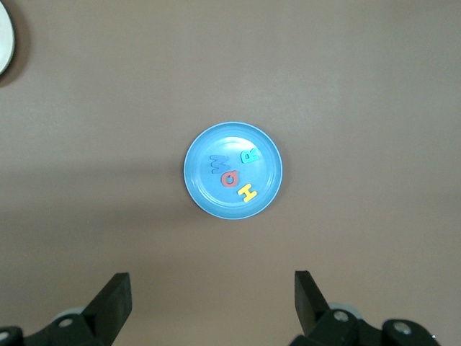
<question>Forward gap along the tool axis between gripper tips and the blue plate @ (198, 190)? Give it in centimetres.</question>
<answer>Approx. 40.9 centimetres.</answer>
<question>Figure out whether the blue plate lies left or right of the hand.</question>
<answer>Left.</answer>
